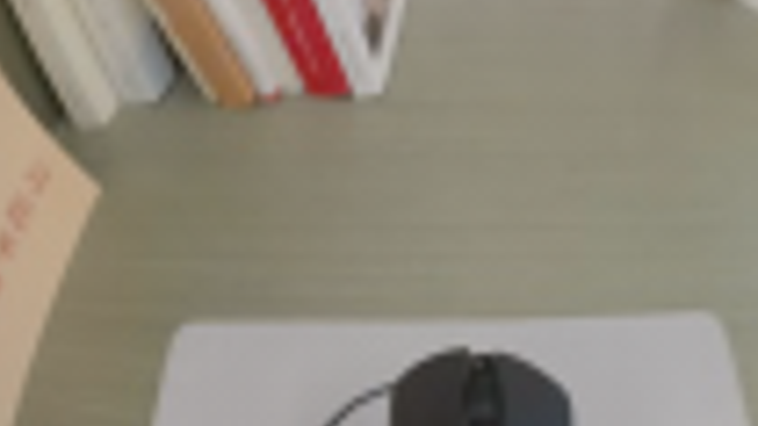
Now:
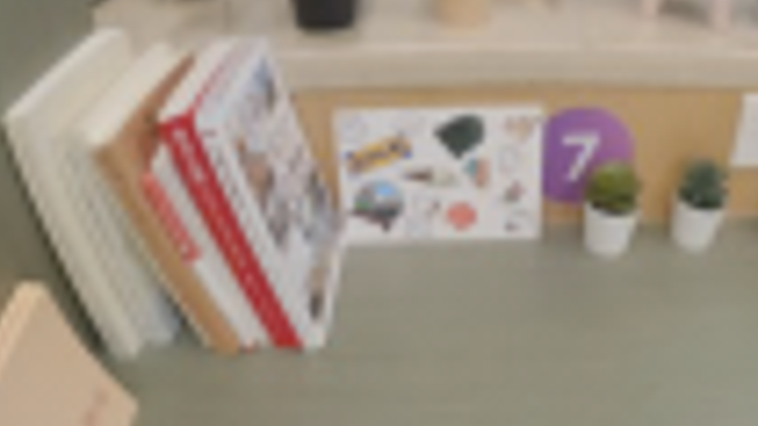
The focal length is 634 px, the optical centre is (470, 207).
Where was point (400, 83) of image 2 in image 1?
out of view
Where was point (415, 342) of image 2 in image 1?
[519, 91]
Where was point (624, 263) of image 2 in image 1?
out of view
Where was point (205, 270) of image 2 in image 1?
out of view
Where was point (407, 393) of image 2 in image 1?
[513, 160]
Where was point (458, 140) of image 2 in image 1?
out of view
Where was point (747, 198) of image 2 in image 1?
out of view
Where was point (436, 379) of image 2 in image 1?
[556, 141]
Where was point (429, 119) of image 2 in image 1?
out of view
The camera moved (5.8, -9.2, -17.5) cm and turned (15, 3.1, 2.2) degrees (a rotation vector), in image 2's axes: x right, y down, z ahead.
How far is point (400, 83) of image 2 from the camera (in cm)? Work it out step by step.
In image 1: out of view, so can't triangulate
Estimated depth ≈ 59.9 cm
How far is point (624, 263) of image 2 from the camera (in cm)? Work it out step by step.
In image 1: out of view, so can't triangulate
Estimated depth ≈ 64.9 cm
